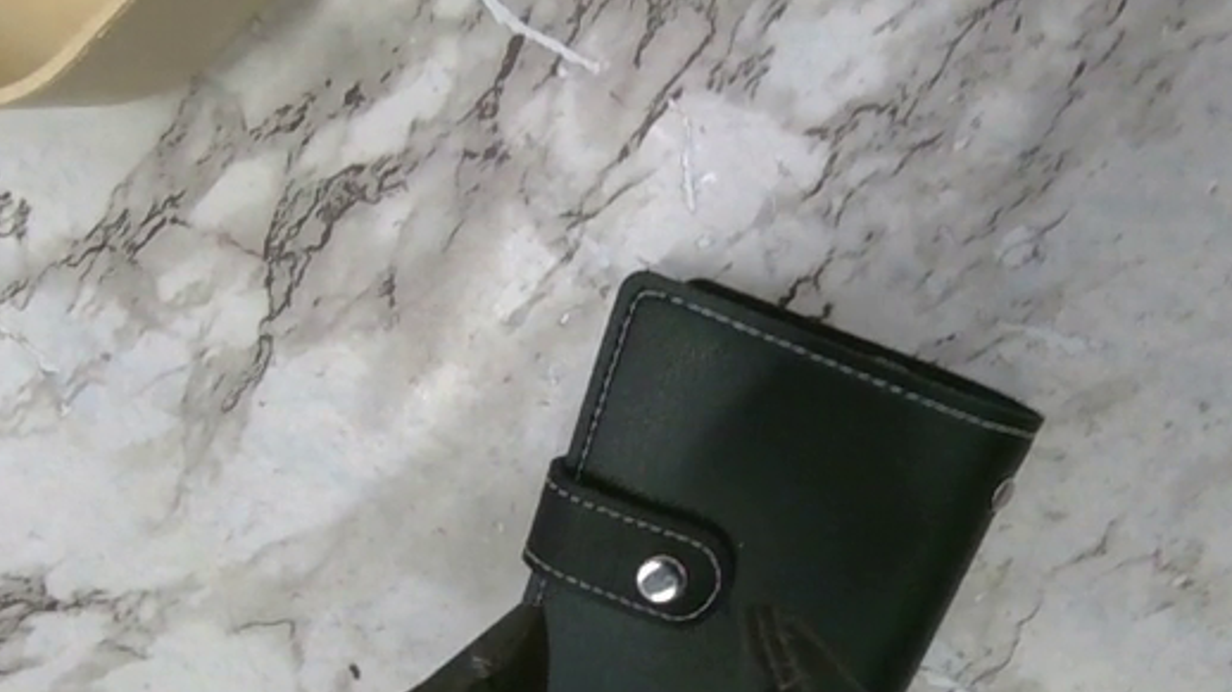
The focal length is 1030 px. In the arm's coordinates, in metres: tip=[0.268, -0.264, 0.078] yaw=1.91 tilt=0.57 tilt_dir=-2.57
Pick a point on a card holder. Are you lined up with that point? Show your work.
Card holder: pixel (786, 467)
Spot straight below the gripper: (689, 518)
Gap right in the picture ~ 0.018 m
Gap up in the picture ~ 0.009 m
Picture right, in the arm's axes = (cos(yaw), sin(yaw)) = (cos(1.91), sin(1.91)) = (-0.333, 0.943)
Picture up, in the arm's axes = (-sin(yaw), cos(yaw)) = (-0.943, -0.333)
Move = gap right * picture right + gap up * picture up = 0.018 * (-0.333, 0.943) + 0.009 * (-0.943, -0.333) = (-0.014, 0.014) m
Goal = tip + move = (0.268, -0.264) + (-0.014, 0.014) = (0.254, -0.250) m
Length of the move = sqrt((-0.014)**2 + 0.014**2) = 0.01980 m
Lined up (within 0.02 m)? 0.01980 < 0.02, so yes
